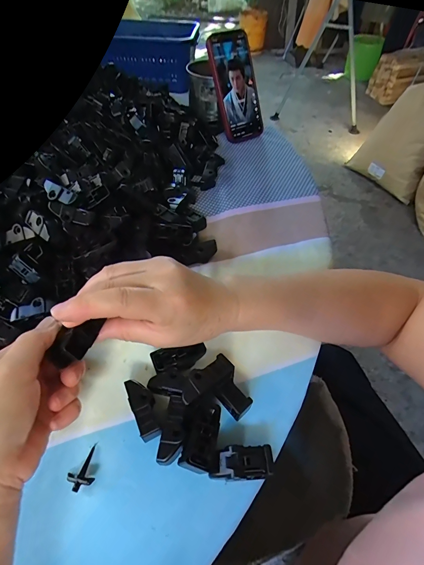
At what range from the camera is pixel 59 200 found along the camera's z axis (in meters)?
0.322

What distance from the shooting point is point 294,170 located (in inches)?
19.89

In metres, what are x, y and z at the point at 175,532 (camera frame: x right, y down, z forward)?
(-0.026, 0.177, 0.218)

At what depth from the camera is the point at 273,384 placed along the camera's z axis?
11.29 inches

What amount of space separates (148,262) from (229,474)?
6.58 inches

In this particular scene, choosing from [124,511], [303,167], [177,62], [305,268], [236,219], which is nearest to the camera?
[124,511]

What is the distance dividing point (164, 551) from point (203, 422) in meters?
0.085

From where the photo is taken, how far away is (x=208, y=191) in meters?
0.461

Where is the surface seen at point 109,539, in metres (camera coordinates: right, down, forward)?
(-0.071, 0.178, 0.213)

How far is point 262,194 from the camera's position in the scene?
459mm

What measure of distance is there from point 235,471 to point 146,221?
26.0 centimetres

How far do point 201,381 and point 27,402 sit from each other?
0.117 m

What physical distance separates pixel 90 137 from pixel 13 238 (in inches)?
6.85

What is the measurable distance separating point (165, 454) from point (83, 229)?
22.5cm

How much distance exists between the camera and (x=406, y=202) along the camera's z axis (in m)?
1.824

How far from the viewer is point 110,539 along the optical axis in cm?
21.3

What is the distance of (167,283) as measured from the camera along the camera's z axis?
0.207m

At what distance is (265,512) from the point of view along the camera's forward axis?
0.555 m

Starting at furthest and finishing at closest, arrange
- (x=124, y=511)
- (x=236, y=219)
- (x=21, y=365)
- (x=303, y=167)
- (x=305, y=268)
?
(x=303, y=167), (x=236, y=219), (x=305, y=268), (x=124, y=511), (x=21, y=365)

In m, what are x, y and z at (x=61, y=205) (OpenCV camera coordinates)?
(-0.153, -0.078, 0.313)

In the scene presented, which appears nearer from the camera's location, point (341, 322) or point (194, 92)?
point (341, 322)

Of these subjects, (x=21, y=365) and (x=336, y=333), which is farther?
(x=336, y=333)
